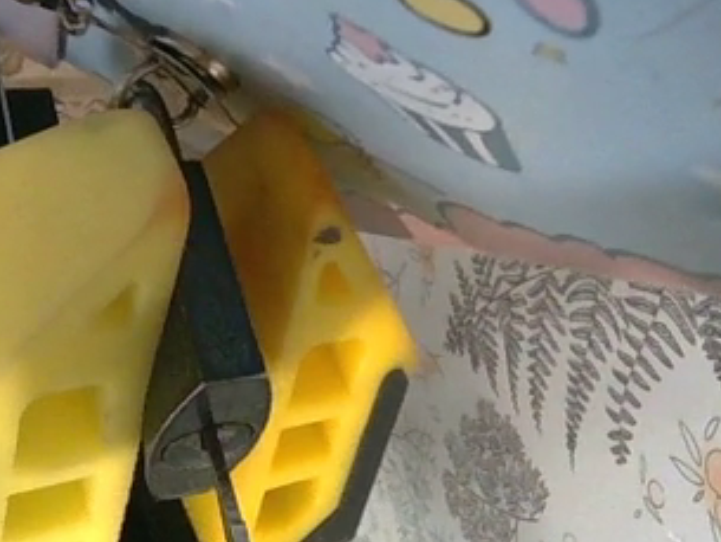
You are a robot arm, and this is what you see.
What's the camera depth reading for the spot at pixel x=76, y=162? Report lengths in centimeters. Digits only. 9.0
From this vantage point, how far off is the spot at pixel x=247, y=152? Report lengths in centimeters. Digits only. 10.3
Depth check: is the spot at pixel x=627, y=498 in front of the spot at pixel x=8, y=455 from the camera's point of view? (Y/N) N
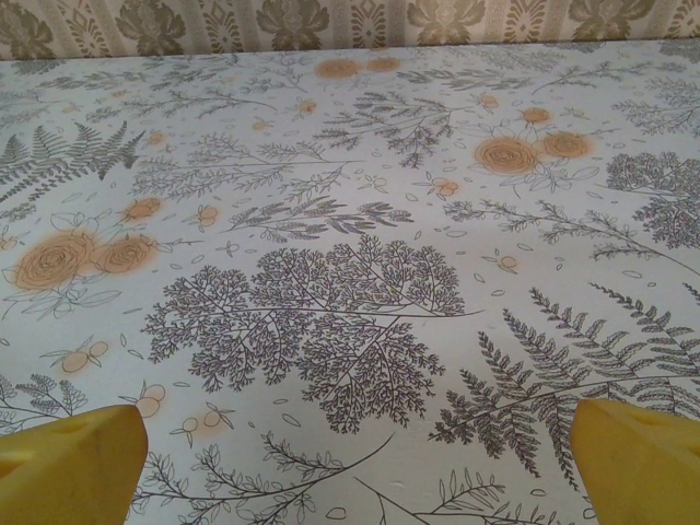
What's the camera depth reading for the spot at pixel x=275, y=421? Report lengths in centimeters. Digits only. 17.3
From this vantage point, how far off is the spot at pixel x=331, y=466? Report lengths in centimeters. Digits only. 16.1
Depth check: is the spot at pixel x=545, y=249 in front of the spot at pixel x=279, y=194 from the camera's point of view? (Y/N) Y
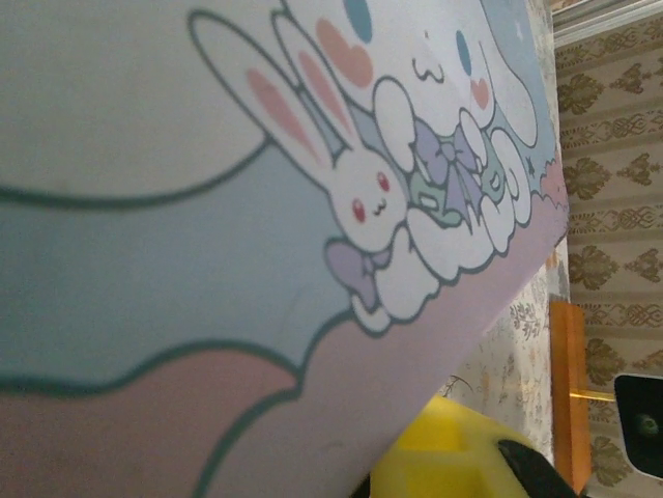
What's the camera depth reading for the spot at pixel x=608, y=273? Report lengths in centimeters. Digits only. 59.9
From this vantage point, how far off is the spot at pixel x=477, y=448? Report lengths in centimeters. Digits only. 6.2
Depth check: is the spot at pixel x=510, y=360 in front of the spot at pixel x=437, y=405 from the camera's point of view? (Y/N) N
